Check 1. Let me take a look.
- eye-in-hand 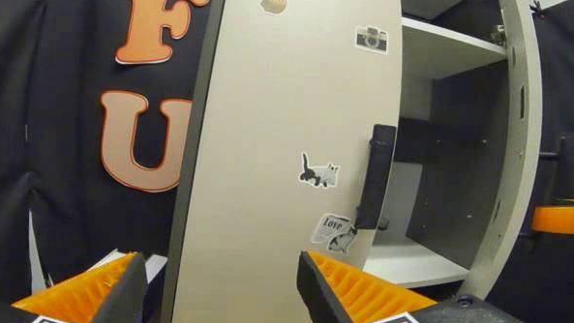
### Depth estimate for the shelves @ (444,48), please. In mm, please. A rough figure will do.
466 millimeters

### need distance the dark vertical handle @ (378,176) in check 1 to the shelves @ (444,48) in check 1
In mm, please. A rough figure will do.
308 millimeters

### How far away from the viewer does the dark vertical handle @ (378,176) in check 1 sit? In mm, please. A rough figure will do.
364 millimeters

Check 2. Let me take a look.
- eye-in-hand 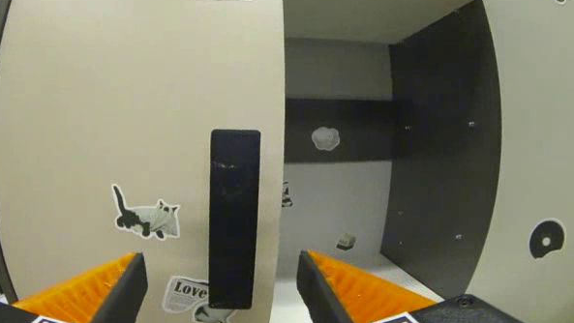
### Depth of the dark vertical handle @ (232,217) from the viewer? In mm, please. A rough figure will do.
183 millimeters

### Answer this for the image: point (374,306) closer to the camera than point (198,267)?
yes

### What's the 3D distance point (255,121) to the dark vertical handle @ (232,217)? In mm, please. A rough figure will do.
78 millimeters

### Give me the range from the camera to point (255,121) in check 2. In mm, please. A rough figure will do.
214 millimeters

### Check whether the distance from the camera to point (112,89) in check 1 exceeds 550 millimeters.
yes

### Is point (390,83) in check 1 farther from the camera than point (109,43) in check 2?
yes

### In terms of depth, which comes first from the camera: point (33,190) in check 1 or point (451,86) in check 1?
point (451,86) in check 1

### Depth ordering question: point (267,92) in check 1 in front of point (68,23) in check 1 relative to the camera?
yes

